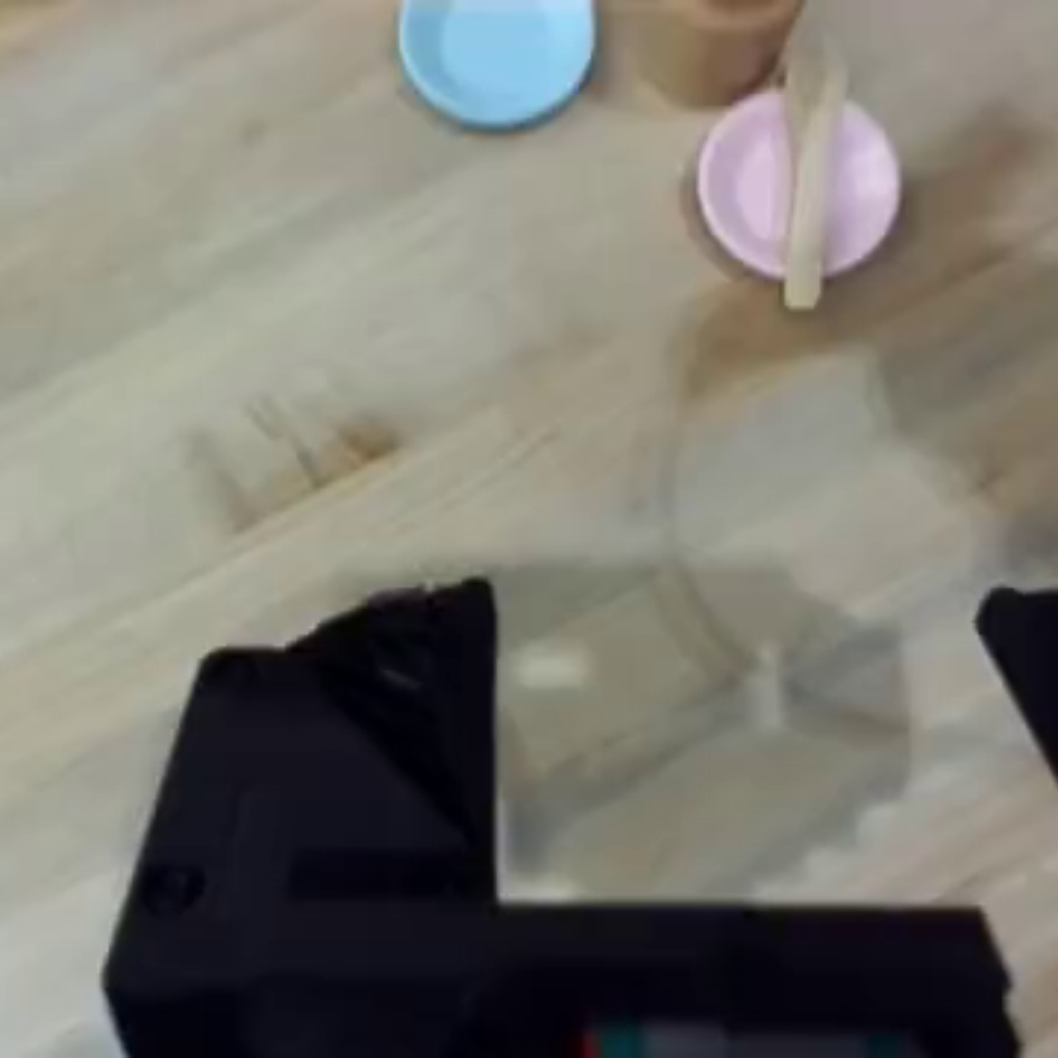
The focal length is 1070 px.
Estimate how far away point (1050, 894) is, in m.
0.401
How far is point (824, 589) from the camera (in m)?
0.415
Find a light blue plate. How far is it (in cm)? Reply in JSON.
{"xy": [498, 54], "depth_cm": 43.8}
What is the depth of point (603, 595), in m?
0.415
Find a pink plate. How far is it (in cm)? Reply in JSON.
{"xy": [747, 145], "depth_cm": 42.9}
